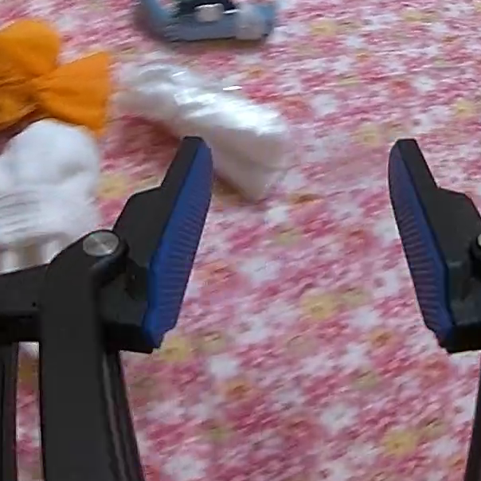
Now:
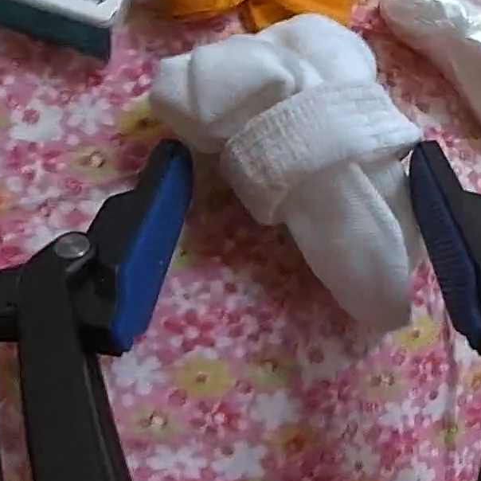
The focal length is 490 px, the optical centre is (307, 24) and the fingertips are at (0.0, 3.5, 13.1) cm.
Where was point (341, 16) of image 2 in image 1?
[94, 114]
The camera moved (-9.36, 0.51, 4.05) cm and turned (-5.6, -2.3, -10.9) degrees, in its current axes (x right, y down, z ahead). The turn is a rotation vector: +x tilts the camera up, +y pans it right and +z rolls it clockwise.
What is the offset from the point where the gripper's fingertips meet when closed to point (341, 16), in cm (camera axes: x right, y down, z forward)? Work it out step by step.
In image 1: (94, 114)
Lens distortion: too large to triangulate
Depth ≈ 15.1 cm
Right of the camera = (x - centre x) * depth / focal length = (341 - 307) * 15.1 / 490 = 1.0 cm
Down from the camera = (y - centre y) * depth / focal length = (16 - 24) * 15.1 / 490 = -0.2 cm
Offset = (right, down, depth) - fingertips = (1.0, -0.2, 15.1) - (0.0, 3.5, 13.1) = (1.0, -3.7, 2.0) cm
Between the fingers? no
